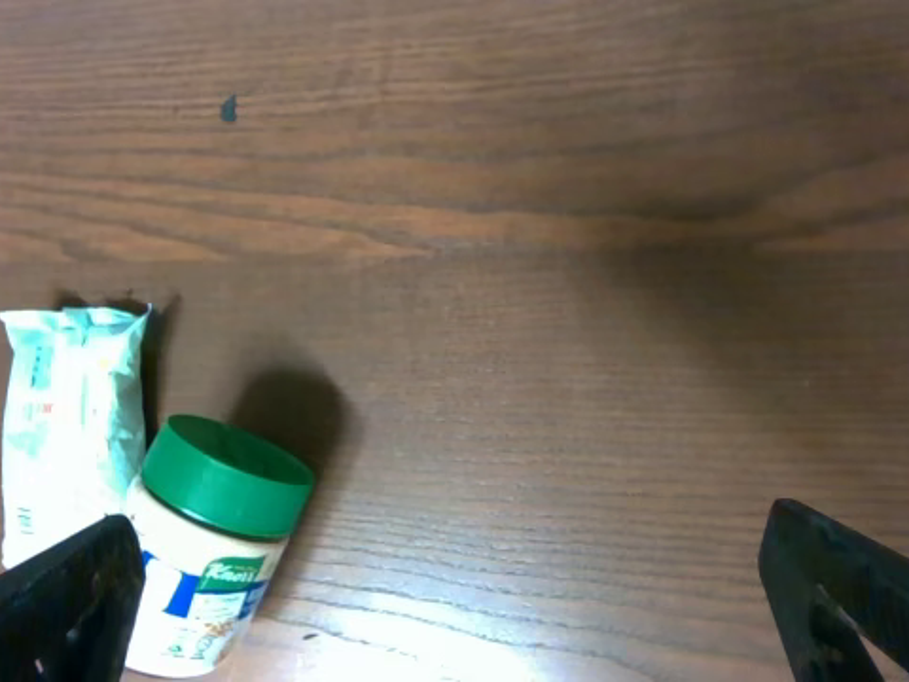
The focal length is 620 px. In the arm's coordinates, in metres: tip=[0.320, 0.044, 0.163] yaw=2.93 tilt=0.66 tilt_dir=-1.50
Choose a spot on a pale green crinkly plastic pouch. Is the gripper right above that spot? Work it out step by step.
Pale green crinkly plastic pouch: pixel (72, 413)
Spot straight below the gripper: (527, 501)
Offset right in the picture ≈ -0.206 m
Offset up in the picture ≈ 0.036 m
Picture right, in the arm's axes = (cos(yaw), sin(yaw)) = (cos(2.93), sin(2.93)) = (-0.978, 0.210)
Picture up, in the arm's axes = (-sin(yaw), cos(yaw)) = (-0.210, -0.978)
Move = offset right · picture right + offset up · picture up = -0.206 · (-0.978, 0.210) + 0.036 · (-0.210, -0.978) = (0.194, -0.078) m
New position = tip + move = (0.320, 0.044) + (0.194, -0.078) = (0.514, -0.034) m
Length of the move = √(0.194² + (-0.078)²) = 0.209 m
Lined up (within 0.02 m)? 0.209 ≥ 0.02, so no
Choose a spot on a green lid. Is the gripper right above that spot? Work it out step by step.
Green lid: pixel (220, 472)
Spot straight below the gripper: (527, 501)
Offset right in the picture ≈ -0.107 m
Offset up in the picture ≈ 0.011 m
Picture right, in the arm's axes = (cos(yaw), sin(yaw)) = (cos(2.93), sin(2.93)) = (-0.978, 0.210)
Picture up, in the arm's axes = (-sin(yaw), cos(yaw)) = (-0.210, -0.978)
Move = offset right · picture right + offset up · picture up = -0.107 · (-0.978, 0.210) + 0.011 · (-0.210, -0.978) = (0.102, -0.033) m
New position = tip + move = (0.320, 0.044) + (0.102, -0.033) = (0.422, 0.011) m
Length of the move = √(0.102² + (-0.033)²) = 0.107 m
Lined up (within 0.02 m)? 0.107 ≥ 0.02, so no
